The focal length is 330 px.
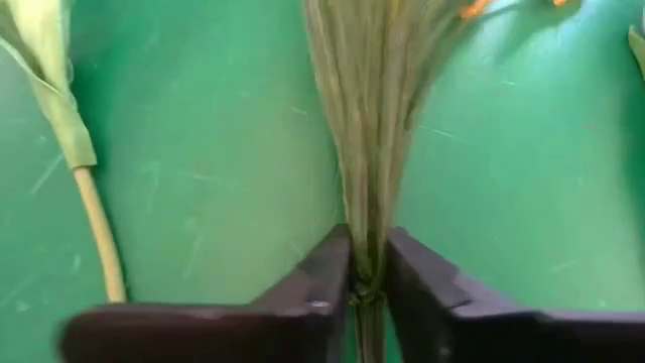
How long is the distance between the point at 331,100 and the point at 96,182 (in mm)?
78

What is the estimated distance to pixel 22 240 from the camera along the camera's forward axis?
0.096 meters

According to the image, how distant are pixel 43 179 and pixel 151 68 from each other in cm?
5.1

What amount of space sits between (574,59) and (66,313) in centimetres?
19.3

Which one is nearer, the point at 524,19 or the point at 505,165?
the point at 505,165

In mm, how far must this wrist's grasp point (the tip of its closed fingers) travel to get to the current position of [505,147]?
61

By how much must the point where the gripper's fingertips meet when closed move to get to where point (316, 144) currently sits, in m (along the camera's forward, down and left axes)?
(0.000, -0.033, 0.013)

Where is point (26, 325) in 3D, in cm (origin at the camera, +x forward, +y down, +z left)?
(8.8, 3.8, 8.1)

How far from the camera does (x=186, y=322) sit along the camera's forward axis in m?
0.034

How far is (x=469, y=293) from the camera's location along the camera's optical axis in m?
0.062

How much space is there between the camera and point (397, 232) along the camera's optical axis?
9.5 centimetres

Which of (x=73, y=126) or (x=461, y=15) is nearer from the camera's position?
(x=73, y=126)

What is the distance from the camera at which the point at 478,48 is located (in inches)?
4.93

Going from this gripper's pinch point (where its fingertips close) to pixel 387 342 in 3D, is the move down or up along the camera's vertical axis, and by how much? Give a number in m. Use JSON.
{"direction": "down", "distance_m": 0.022}

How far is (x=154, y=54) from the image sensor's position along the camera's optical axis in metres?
0.121

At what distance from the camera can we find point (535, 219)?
10.4cm

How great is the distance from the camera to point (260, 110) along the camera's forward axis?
4.48 inches

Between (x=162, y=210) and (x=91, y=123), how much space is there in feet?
0.138

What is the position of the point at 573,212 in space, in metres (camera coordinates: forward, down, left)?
(0.105, 0.009, -0.081)

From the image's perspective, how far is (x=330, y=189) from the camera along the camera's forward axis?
0.105 m

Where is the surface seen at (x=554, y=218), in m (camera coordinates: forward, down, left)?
(0.104, 0.011, -0.074)

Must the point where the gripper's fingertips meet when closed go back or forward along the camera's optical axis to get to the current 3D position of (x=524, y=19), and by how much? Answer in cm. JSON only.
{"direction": "forward", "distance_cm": 2.1}

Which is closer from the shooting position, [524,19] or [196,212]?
[196,212]

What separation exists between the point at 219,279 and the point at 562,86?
14.0 centimetres

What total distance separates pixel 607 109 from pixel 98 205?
0.579ft
